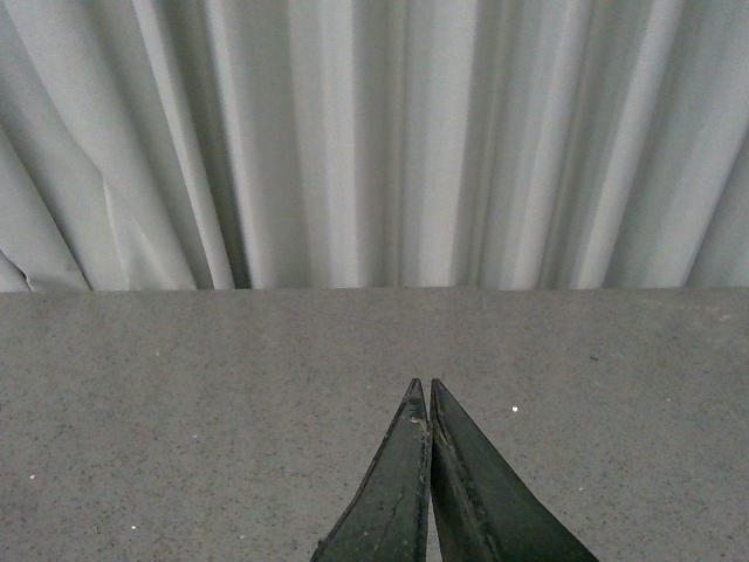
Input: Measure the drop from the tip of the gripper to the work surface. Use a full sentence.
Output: The fingertips are 0.275m off the work surface.
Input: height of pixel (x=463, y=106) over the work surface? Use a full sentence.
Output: Pixel (x=463, y=106) is 0.246m above the work surface.
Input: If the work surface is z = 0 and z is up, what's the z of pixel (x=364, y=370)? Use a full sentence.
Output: Pixel (x=364, y=370) is 0.000m above the work surface.
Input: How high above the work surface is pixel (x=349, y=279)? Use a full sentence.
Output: Relative to the work surface, the height of pixel (x=349, y=279) is 0.000m.
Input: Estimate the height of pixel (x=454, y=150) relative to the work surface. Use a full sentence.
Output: Relative to the work surface, the height of pixel (x=454, y=150) is 0.193m.
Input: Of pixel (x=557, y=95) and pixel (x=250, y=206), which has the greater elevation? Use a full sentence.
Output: The one that's higher is pixel (x=557, y=95).
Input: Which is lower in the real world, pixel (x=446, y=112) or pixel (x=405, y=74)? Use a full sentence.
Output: Of pixel (x=446, y=112) and pixel (x=405, y=74), pixel (x=446, y=112) is lower.
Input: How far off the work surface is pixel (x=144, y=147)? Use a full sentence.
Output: Measured up from the work surface, pixel (x=144, y=147) is at 0.200m.
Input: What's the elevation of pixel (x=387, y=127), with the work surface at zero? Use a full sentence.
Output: Relative to the work surface, the height of pixel (x=387, y=127) is 0.213m.
